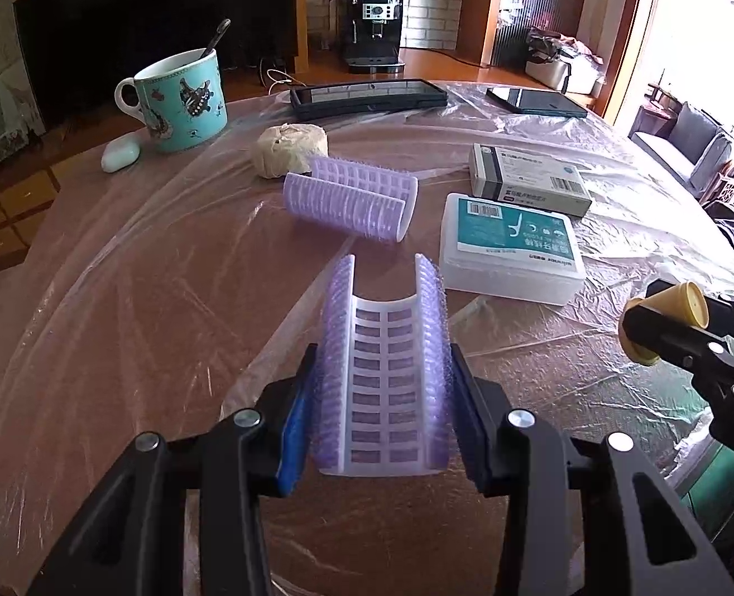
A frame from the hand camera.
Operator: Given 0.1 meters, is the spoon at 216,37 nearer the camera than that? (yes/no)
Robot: No
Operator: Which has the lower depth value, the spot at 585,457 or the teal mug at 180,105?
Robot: The spot at 585,457
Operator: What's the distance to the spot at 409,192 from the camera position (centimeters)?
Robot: 18.0 centimeters
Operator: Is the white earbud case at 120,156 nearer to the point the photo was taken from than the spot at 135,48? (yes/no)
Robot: Yes
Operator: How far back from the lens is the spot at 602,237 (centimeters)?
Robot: 20.8 centimeters
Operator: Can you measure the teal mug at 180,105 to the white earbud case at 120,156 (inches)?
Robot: 3.3 inches
